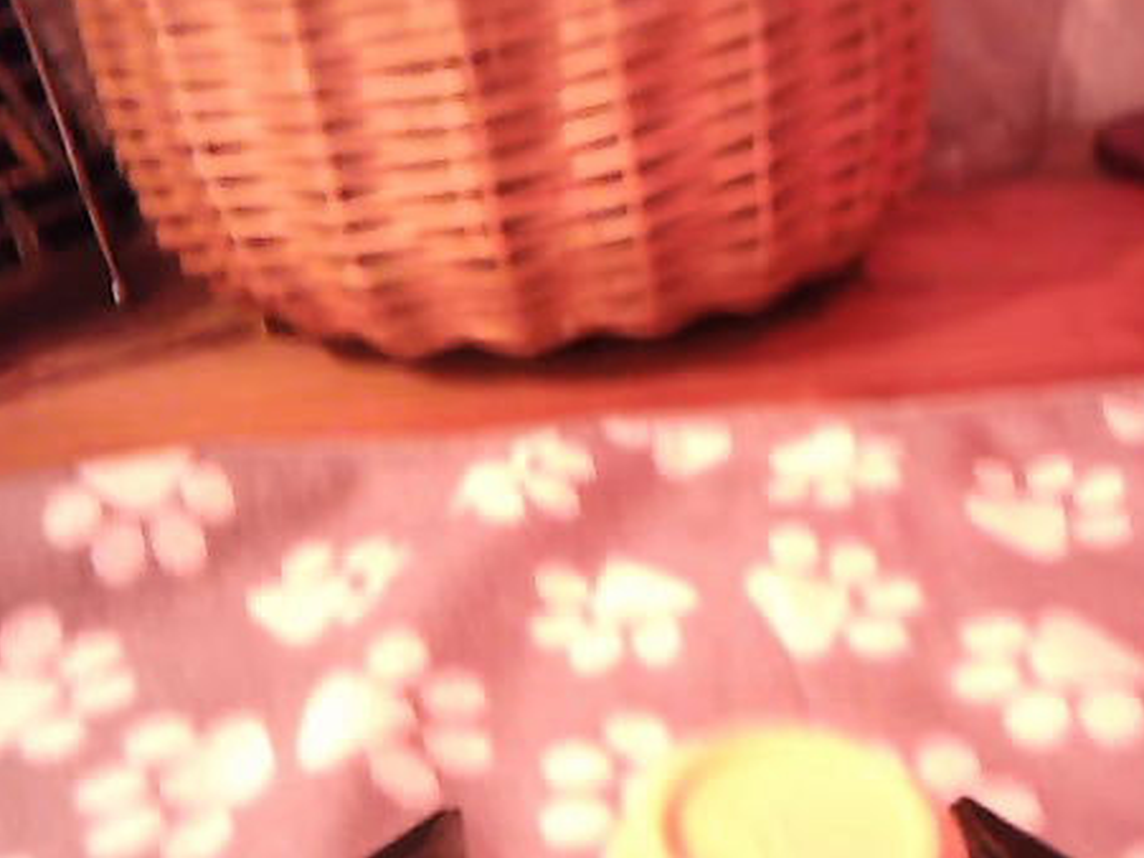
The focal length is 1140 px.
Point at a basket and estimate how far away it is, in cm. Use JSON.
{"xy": [508, 143], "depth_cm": 24.5}
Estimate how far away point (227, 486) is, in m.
0.235
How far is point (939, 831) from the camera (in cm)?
11.5
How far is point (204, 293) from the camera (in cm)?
35.7
